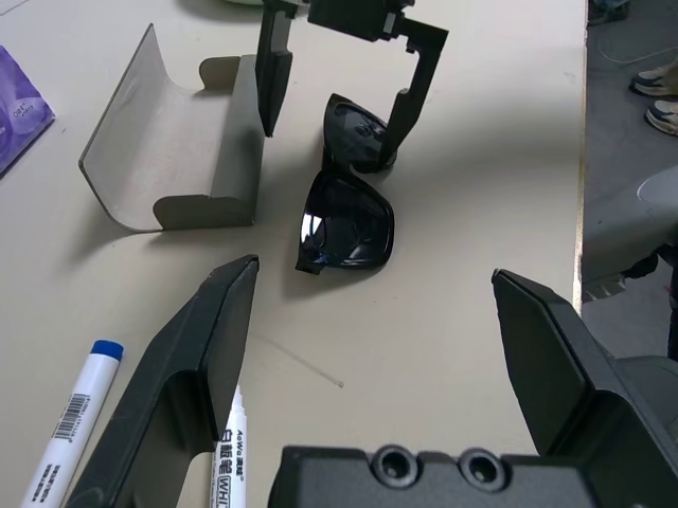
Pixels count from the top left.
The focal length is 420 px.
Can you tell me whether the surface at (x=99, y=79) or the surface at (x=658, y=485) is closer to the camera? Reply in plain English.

Comparing how far the surface at (x=99, y=79) and the surface at (x=658, y=485) are from the camera, the nearer is the surface at (x=658, y=485).

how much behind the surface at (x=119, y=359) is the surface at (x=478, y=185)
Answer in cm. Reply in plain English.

The camera's distance to the surface at (x=478, y=185) is greater than its distance to the surface at (x=119, y=359) by 6.4 cm.

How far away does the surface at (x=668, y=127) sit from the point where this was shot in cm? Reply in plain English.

In this image, the depth of the surface at (x=668, y=127) is roughly 136.3 cm.

